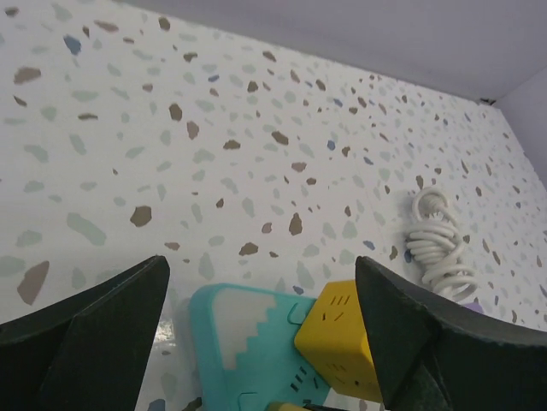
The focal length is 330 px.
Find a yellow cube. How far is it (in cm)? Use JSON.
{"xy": [331, 340], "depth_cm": 20.7}
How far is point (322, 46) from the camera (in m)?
0.492
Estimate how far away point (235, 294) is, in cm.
21.3
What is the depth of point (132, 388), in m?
0.110
